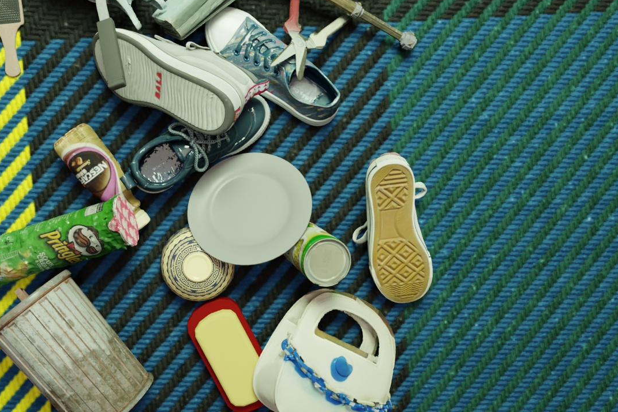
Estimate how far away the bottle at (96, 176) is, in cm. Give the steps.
Opposite edges: (67, 132), (142, 228)
Physical span: about 17.3 cm
Span in pixels = sqrt((142 - 67)^2 + (228 - 132)^2) = 122 px
Focal length: about 530 px
Distance = focal length * physical span / span in pixels = 530 * 17.3 / 122 = 75.2 cm
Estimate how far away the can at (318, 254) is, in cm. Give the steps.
Opposite edges: (298, 240), (344, 277)
Physical span: about 8.3 cm
Span in pixels = sqrt((344 - 298)^2 + (277 - 240)^2) = 59 px
Distance = focal length * physical span / span in pixels = 530 * 8.3 / 59 = 74.6 cm
